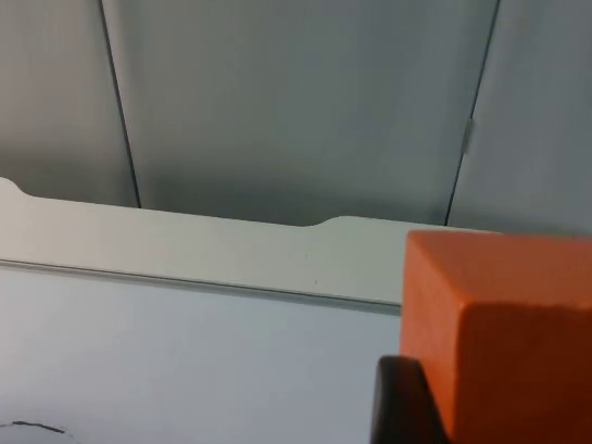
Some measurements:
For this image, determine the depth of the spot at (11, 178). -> Approximately 89.3 centimeters.
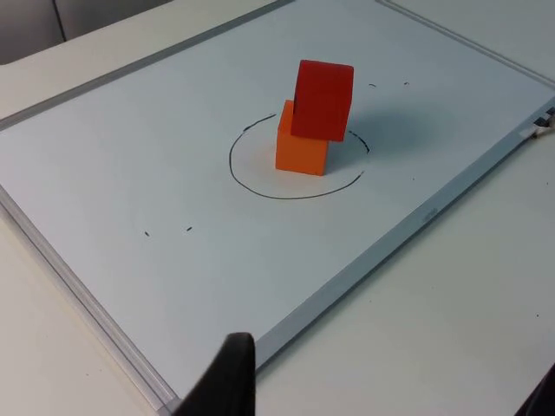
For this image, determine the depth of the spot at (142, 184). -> Approximately 52.2 centimeters.
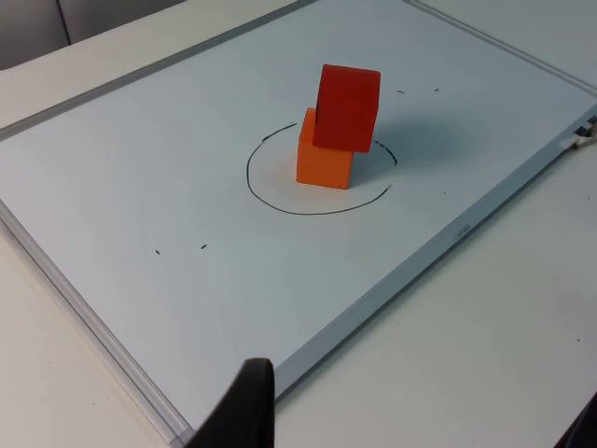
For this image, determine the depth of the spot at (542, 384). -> Approximately 42.4 centimeters.
